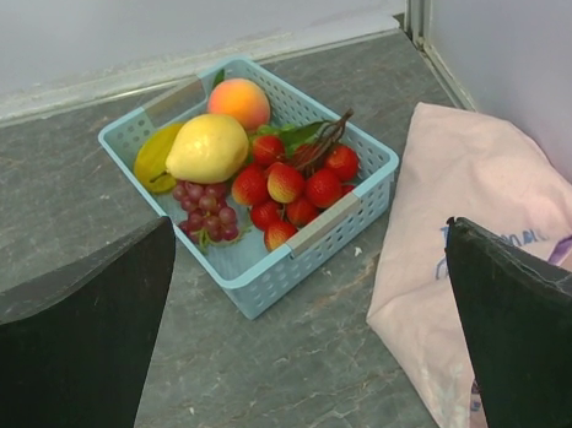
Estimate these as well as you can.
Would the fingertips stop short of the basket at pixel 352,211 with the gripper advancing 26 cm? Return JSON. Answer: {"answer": false}
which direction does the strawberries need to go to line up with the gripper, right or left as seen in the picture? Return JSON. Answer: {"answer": "right"}
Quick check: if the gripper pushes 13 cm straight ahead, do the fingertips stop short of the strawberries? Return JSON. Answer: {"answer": true}
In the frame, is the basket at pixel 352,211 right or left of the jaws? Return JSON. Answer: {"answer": "right"}
